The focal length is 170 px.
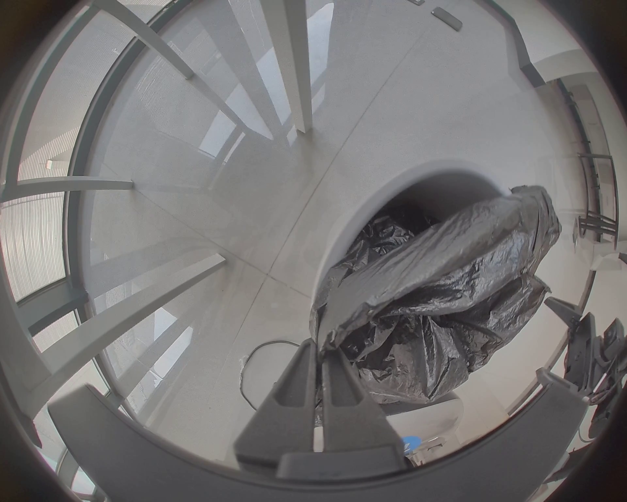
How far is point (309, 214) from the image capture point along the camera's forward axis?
331mm

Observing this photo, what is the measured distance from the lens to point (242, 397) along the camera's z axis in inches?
19.07

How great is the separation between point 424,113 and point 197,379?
1080mm

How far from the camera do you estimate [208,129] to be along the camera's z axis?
0.933 ft

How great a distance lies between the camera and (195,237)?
344 millimetres

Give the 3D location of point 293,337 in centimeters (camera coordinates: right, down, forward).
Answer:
(-5.2, 21.8, 40.4)

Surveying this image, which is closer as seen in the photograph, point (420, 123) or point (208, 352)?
point (420, 123)

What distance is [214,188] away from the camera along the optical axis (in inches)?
12.50

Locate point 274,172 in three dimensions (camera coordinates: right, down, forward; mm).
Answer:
(-76, -157, 311)

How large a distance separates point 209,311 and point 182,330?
0.536 feet

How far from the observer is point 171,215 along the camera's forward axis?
33.1 centimetres

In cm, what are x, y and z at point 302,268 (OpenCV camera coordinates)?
(-2.2, 3.5, 35.9)

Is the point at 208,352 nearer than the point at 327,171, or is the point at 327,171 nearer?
the point at 327,171

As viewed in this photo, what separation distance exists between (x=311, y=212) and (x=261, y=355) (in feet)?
1.341

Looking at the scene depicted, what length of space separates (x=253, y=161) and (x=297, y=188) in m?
0.108

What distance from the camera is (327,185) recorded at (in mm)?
317

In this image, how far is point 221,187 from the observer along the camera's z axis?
0.317 m

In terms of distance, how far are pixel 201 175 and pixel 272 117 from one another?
0.639 feet

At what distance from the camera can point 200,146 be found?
0.963ft

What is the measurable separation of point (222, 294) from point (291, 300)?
0.568ft

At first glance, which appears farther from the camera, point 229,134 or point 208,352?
point 208,352
